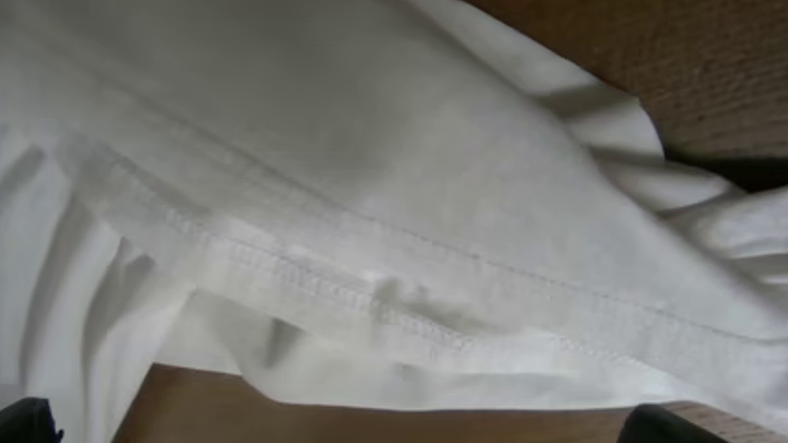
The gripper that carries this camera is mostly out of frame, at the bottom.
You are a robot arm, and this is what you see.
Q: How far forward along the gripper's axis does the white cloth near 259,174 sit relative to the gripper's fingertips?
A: 93 mm.
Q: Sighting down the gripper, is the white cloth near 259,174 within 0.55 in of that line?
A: No.
